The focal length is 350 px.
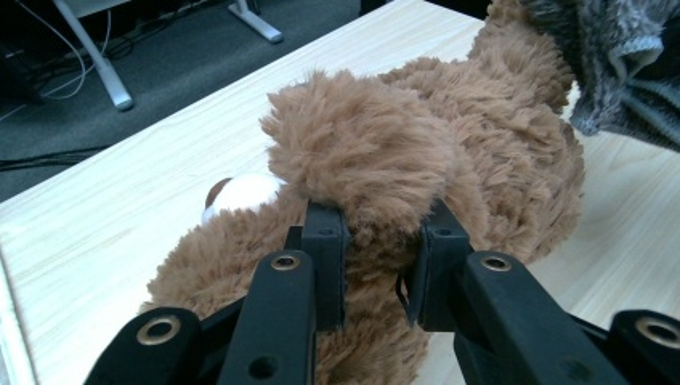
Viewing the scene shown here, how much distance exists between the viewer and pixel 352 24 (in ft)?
1.504

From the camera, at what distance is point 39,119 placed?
1.463 m

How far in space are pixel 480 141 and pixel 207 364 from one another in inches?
5.05

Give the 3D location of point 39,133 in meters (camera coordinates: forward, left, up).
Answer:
(1.402, 1.217, 0.236)

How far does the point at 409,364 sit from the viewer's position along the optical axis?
0.112 m

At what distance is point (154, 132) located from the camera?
1.159 ft

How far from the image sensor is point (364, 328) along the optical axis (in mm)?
93

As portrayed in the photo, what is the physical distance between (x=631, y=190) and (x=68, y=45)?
7.276 feet

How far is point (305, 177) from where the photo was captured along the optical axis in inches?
3.63

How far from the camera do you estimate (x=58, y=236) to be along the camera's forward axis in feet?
0.921

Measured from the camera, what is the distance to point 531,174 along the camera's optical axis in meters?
0.152

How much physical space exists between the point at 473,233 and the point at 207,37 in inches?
78.83

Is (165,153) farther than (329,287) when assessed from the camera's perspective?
Yes

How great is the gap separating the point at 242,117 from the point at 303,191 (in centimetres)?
28.7

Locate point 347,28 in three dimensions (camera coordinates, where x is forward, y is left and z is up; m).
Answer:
(0.456, -0.012, 0.216)

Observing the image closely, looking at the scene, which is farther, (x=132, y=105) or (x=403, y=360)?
(x=132, y=105)

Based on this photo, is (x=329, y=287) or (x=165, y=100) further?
(x=165, y=100)
